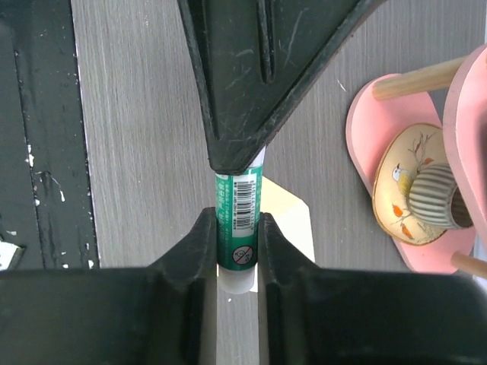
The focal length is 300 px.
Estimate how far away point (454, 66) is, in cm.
33.5
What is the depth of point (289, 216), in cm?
46.1
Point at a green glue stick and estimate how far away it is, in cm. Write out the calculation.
Position in the image: (237, 192)
Endpoints: (217, 218), (258, 221)
Span in the image = √((258 − 217)² + (221 − 218)²) = 41 px
Real span ≈ 1.7 cm
Depth = focal length × real span / span in the image = 300 × 1.7 / 41 = 12.4 cm
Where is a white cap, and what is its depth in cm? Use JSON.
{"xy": [233, 281], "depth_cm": 13.3}
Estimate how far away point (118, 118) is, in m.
0.371
